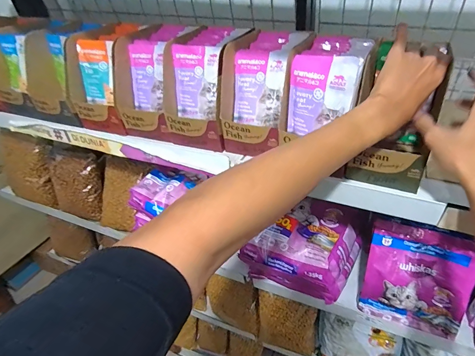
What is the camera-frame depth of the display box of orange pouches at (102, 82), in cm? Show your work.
Edge pixels: (110, 23), (90, 129)
Physical size across the line of sight ≈ 21.1 cm
Apparent size = √((110 − 90)² + (129 − 23)²) = 108 px
Focal length ≈ 300 px
Depth = focal length × physical size ÷ apparent size = 300 × 21.1 ÷ 108 = 58.6 cm
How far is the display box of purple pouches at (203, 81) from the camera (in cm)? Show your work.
Edge pixels: (214, 26), (185, 145)
Physical size across the line of sight ≈ 22.0 cm
Apparent size = √((214 − 185)² + (145 − 26)²) = 122 px
Depth = focal length × physical size ÷ apparent size = 300 × 22.0 ÷ 122 = 54.1 cm
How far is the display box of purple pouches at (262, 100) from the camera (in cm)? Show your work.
Edge pixels: (274, 30), (232, 152)
Physical size across the line of sight ≈ 21.6 cm
Apparent size = √((274 − 232)² + (152 − 30)²) = 129 px
Depth = focal length × physical size ÷ apparent size = 300 × 21.6 ÷ 129 = 50.2 cm
